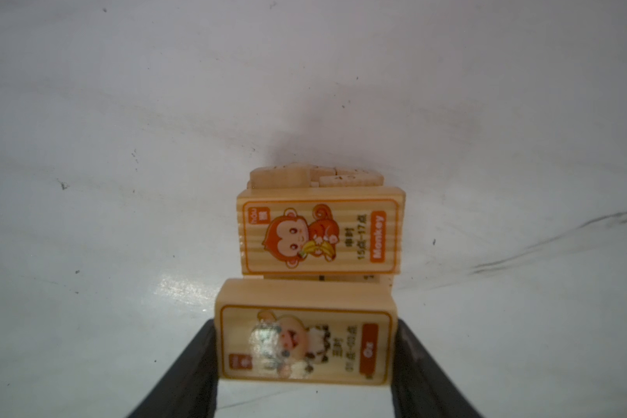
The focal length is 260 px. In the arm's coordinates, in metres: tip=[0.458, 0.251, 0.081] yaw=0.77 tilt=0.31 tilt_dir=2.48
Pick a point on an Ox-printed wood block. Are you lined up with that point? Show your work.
Ox-printed wood block: pixel (302, 348)
Where the gripper would land: (299, 334)
Gap right in the picture: about 0.002 m
Gap up in the picture: about 0.001 m
Picture right, in the arm's axes = (cos(yaw), sin(yaw)) = (cos(0.77), sin(0.77)) = (0.718, 0.696)
Picture up, in the arm's axes = (-sin(yaw), cos(yaw)) = (-0.696, 0.718)
Move = gap right * picture right + gap up * picture up = 0.002 * (0.718, 0.696) + 0.001 * (-0.696, 0.718) = (0.001, 0.002) m
Target = tip + move = (0.458, 0.251) + (0.001, 0.002) = (0.459, 0.253) m
Distance to move = sqrt(0.001^2 + 0.002^2) = 0.002 m
Lined up (within 0.02 m)? 0.002 < 0.02, so yes
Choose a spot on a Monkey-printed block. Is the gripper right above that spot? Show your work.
Monkey-printed block: pixel (320, 236)
Where the gripper would land: (299, 334)
Gap right in the picture: about 0.008 m
Gap up in the picture: about 0.031 m
Picture right, in the arm's axes = (cos(yaw), sin(yaw)) = (cos(0.77), sin(0.77)) = (0.718, 0.696)
Picture up, in the arm's axes = (-sin(yaw), cos(yaw)) = (-0.696, 0.718)
Move = gap right * picture right + gap up * picture up = 0.008 * (0.718, 0.696) + 0.031 * (-0.696, 0.718) = (-0.016, 0.028) m
Target = tip + move = (0.458, 0.251) + (-0.016, 0.028) = (0.442, 0.279) m
Distance to move = sqrt((-0.016)^2 + 0.028^2) = 0.032 m
Lined up (within 0.02 m)? 0.032 >= 0.02, so no
